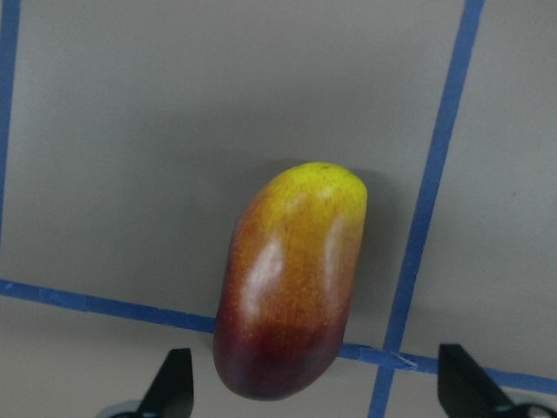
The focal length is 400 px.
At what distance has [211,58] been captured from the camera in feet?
0.657

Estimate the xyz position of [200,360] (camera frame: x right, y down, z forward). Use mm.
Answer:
(-45, 85, 223)

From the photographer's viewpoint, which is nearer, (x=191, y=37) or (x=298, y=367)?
(x=298, y=367)

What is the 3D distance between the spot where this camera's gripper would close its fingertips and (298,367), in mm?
12

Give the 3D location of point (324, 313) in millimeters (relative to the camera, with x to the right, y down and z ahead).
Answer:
(17, 43, 165)

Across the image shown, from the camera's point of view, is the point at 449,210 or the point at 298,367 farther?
the point at 449,210

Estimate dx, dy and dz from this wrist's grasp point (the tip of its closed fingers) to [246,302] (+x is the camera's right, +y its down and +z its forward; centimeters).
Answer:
(-2.6, -2.0, 0.3)

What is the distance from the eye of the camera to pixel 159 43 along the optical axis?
0.200 metres

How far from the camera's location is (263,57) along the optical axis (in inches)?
7.86

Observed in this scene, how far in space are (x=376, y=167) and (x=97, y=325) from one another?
0.568 ft

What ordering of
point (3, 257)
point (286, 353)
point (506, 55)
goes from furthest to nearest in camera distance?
point (3, 257) > point (506, 55) > point (286, 353)

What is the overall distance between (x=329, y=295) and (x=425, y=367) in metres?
0.097

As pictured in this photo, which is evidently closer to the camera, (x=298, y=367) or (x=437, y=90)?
(x=298, y=367)

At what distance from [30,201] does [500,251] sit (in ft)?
0.820

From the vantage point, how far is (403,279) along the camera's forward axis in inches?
8.45

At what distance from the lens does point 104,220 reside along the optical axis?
21.3 cm

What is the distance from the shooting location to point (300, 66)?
200mm

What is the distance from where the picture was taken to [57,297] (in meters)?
0.220

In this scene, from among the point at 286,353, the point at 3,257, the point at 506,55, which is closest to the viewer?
the point at 286,353

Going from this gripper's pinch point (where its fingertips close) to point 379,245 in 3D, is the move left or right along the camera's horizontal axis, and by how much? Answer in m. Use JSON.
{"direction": "right", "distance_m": 0.040}

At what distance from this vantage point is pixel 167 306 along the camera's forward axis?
21.9 cm

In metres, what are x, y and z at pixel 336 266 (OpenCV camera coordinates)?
(0.022, 0.024, 0.166)

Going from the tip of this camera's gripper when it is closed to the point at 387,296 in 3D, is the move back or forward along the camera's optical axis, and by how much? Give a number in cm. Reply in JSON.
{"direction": "forward", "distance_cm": 5.6}

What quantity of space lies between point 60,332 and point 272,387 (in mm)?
130

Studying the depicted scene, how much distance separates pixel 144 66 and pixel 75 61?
0.035m

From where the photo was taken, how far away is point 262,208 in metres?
0.166

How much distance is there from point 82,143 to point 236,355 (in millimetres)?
133
